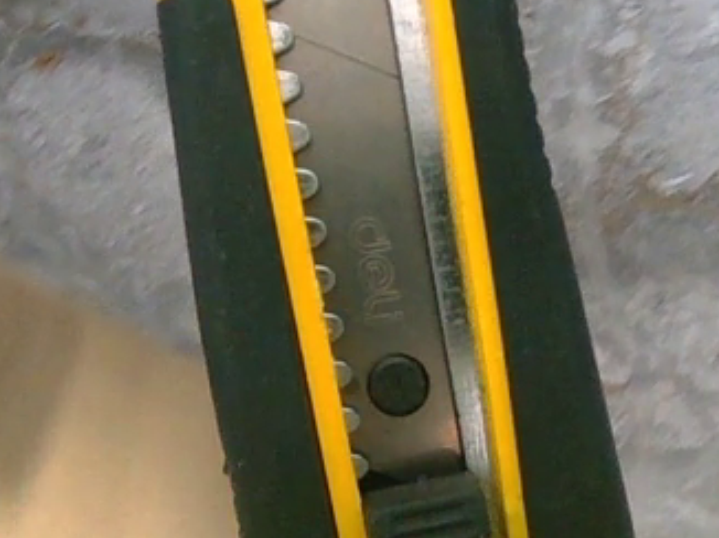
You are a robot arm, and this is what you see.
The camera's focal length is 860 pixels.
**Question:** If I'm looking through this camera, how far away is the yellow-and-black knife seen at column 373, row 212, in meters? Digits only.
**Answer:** 0.08

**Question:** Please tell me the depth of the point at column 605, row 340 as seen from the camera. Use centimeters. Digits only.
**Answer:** 24

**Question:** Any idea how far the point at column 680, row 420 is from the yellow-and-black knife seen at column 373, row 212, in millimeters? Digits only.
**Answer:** 180

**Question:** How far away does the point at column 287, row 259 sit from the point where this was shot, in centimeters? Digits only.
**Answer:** 7

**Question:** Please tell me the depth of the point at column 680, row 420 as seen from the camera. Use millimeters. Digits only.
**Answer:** 230

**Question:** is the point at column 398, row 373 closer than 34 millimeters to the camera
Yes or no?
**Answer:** no

